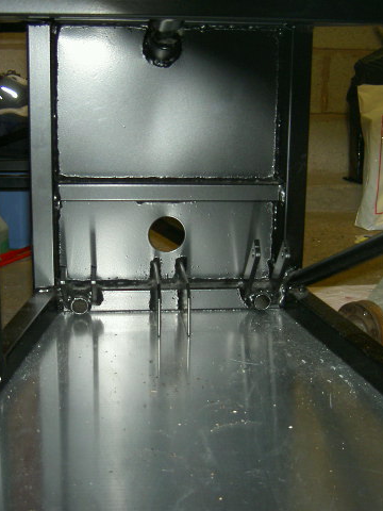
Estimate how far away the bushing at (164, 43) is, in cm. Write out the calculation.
Opposite edges: (162, 19), (162, 67)
True size ≈ 5.1 cm
Size in pixels = 67 - 19 = 48 px
Focal length ≈ 770 px
Distance = focal length · true size / size in pixels = 770 · 5.1 / 48 = 81.8 cm
